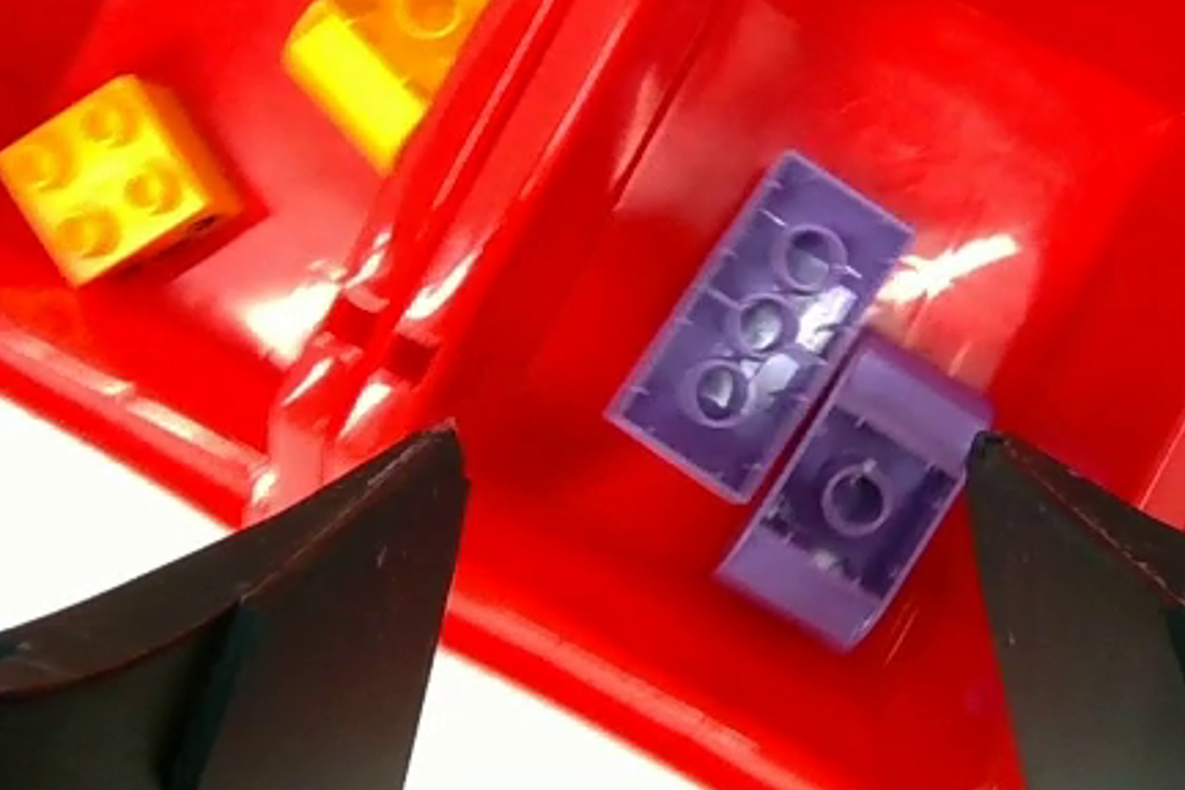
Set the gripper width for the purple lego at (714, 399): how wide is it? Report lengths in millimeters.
About 31 mm across.
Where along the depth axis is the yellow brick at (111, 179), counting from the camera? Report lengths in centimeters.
It's 21.4 cm away.
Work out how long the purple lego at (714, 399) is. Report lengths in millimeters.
64 mm.
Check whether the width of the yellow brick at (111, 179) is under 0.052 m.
yep
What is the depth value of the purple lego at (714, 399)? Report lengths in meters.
0.213 m, roughly.
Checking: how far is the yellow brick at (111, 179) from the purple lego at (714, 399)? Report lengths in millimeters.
I get 128 mm.
